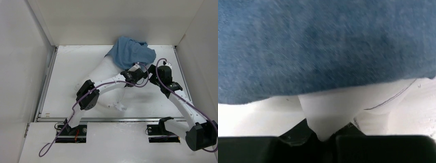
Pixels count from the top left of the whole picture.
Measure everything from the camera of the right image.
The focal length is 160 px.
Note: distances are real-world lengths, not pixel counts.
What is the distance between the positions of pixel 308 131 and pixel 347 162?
0.056m

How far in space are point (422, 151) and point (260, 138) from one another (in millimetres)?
33

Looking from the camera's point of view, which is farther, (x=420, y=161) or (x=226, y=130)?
(x=226, y=130)

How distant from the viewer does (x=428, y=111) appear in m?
0.186

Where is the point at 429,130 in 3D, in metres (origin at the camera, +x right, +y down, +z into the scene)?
(0.125, 0.059, 0.188)

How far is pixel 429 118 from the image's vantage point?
186 mm

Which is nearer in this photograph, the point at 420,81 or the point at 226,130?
the point at 420,81

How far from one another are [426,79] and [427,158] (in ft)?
0.603

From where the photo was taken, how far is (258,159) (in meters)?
0.031

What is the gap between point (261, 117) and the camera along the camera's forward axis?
33.1 cm

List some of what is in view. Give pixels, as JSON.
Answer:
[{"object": "pillowcase", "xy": [325, 37]}, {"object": "white pillow", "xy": [337, 105]}]

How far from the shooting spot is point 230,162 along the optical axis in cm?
3.1

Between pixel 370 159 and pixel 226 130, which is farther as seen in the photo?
pixel 226 130

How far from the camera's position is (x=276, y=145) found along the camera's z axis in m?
0.035

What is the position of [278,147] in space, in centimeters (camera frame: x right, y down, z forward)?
(-1.1, 1.5, 3.6)

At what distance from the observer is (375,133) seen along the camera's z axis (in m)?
0.212

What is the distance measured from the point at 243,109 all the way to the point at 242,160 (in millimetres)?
368

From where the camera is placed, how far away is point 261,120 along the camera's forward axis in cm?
33.1
